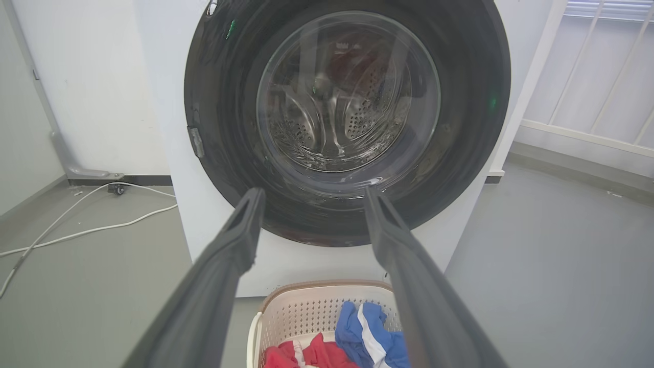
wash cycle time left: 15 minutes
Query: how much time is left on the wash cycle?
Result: There are 15 minutes left on the wash cycle.
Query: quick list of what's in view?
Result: A front-loading washing machine, a basket with red and blue fabric in it, white cables on the floor, and two gripper fingers.
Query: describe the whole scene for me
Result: A white front-loading washer with a big dark round door stands on a grey floor, with gripper fingers reaching in from the bottom of the view. A light-coloured basket holding red, blue and white fabric sits in front of it. White cables run across the floor on the left, and there are white bars on the right.
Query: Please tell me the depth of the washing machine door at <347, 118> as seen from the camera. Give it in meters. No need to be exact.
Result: 0.46 metres
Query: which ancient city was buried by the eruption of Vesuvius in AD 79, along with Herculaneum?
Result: Pompeii was buried by that eruption.
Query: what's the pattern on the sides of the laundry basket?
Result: rows of small holes
